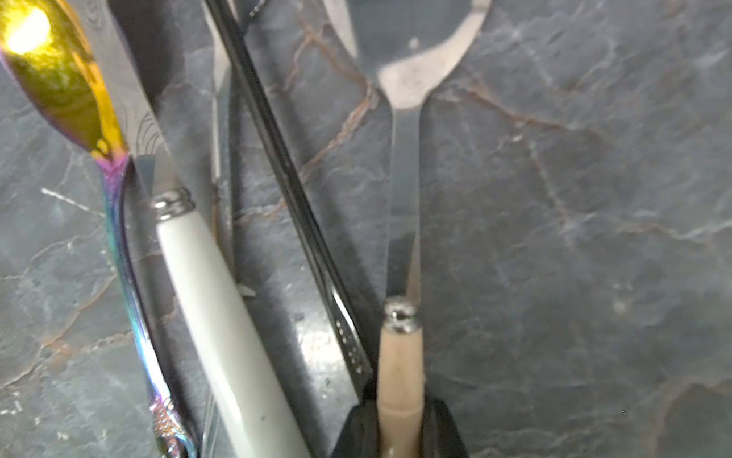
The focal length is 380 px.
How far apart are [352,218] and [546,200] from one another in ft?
0.15

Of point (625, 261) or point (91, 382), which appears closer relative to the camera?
point (625, 261)

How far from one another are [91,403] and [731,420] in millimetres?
173

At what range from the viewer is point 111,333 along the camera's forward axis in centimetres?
12.1

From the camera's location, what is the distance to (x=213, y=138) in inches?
3.84

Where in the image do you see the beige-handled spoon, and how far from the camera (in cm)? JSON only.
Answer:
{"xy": [404, 196], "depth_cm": 8.8}

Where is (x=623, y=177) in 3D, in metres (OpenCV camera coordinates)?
(0.054, -0.010, 0.075)

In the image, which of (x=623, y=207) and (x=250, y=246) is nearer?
(x=623, y=207)

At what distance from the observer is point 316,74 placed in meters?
0.09

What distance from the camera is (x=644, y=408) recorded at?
0.279 feet

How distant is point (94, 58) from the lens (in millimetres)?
84

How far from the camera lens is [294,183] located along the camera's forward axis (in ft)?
0.30

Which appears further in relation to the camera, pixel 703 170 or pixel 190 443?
pixel 190 443

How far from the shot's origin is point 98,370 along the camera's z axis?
0.412 feet

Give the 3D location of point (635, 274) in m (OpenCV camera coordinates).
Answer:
(0.059, 0.009, 0.079)

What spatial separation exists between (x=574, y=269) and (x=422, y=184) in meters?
0.04

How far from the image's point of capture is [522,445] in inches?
3.74
